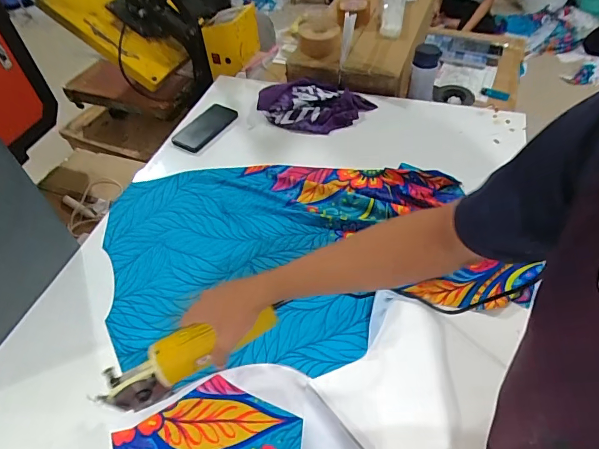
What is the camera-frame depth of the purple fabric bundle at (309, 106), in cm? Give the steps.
Opposite edges: (258, 93), (358, 118)
Physical size across the line of sight ≈ 25.0 cm
Apparent size = √((358 - 258)² + (118 - 93)²) = 103 px
Focal length ≈ 410 px
Distance from the camera = focal length · physical size / apparent size = 410 · 25.0 / 103 = 99.5 cm
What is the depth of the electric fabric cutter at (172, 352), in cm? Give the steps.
Opposite edges: (101, 402), (275, 306)
Physical size across the line of sight ≈ 27.1 cm
Apparent size = √((275 - 101)² + (402 - 306)²) = 199 px
Distance from the camera = focal length · physical size / apparent size = 410 · 27.1 / 199 = 55.8 cm
